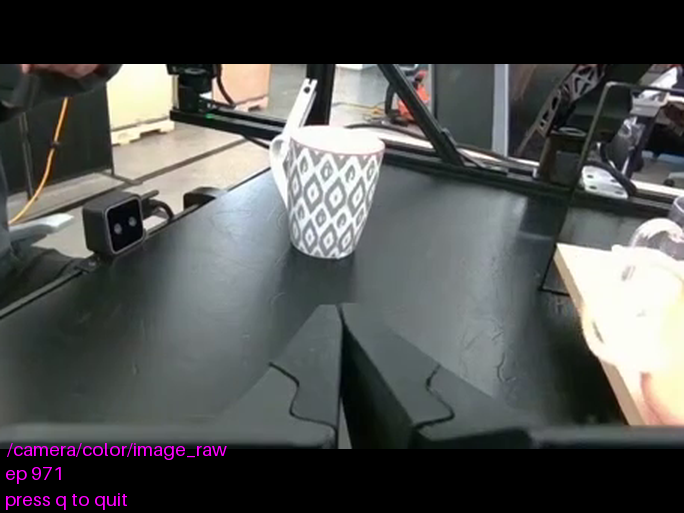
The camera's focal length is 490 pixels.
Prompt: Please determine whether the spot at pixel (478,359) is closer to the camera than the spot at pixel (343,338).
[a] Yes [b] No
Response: [b] No

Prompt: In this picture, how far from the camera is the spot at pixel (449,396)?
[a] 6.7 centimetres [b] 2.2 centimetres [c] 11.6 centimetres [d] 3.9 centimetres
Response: [a] 6.7 centimetres

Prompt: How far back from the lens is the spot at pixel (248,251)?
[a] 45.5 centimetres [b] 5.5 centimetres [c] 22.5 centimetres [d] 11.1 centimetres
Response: [a] 45.5 centimetres

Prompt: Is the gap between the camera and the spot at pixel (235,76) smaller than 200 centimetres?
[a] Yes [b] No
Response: [b] No

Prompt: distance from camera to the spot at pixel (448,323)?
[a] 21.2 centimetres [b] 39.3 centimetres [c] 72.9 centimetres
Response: [b] 39.3 centimetres

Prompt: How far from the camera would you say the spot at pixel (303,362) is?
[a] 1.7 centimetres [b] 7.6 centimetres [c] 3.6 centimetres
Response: [b] 7.6 centimetres

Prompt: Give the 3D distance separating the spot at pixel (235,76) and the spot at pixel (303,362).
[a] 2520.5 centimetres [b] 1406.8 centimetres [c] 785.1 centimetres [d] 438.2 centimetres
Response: [d] 438.2 centimetres

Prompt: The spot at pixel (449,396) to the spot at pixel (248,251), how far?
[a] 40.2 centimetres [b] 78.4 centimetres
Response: [a] 40.2 centimetres

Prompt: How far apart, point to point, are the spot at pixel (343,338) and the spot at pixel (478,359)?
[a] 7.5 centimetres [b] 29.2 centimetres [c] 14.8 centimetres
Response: [b] 29.2 centimetres

